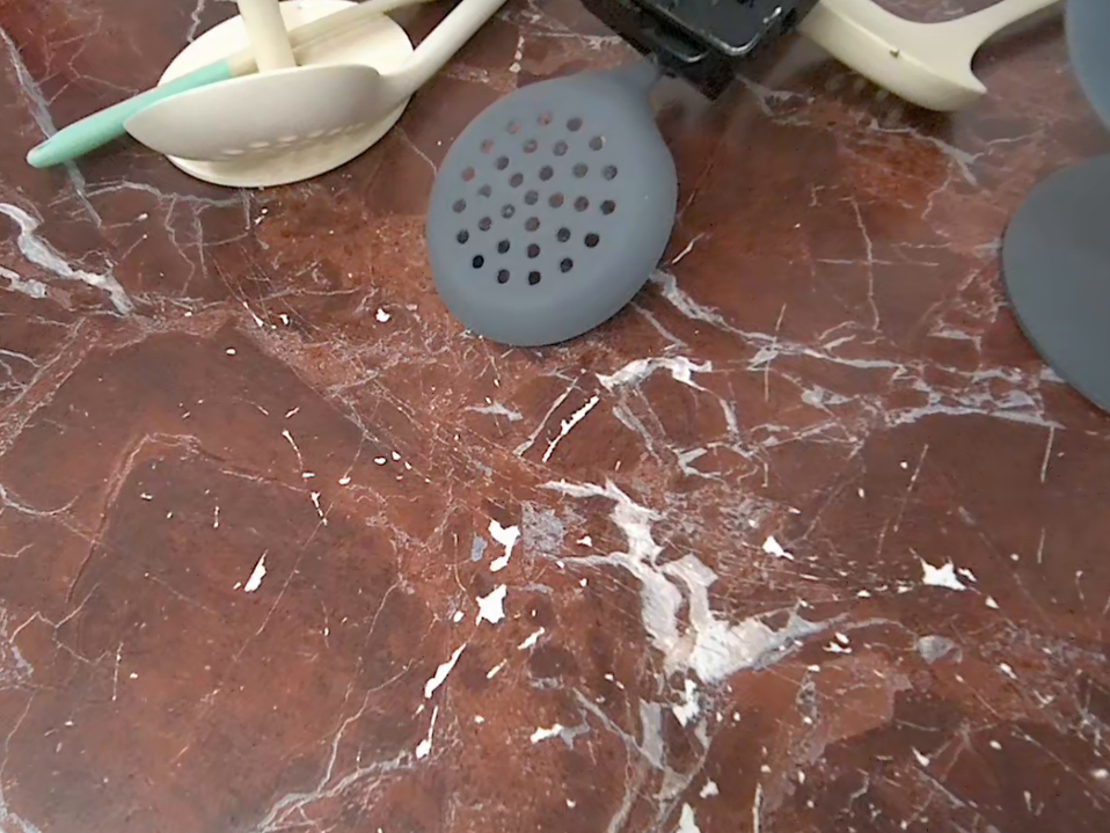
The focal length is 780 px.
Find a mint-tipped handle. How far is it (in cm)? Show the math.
Location: (102, 126)
Opposite edges: (29, 164), (232, 62)
Size in the image = √((232 − 29)² + (164 − 62)²) = 227 px
True size ≈ 11.1 cm
Distance = focal length × true size / size in the image = 780 × 11.1 / 227 = 38.1 cm
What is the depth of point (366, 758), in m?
0.239
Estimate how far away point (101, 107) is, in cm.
42.4
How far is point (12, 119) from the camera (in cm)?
42.7
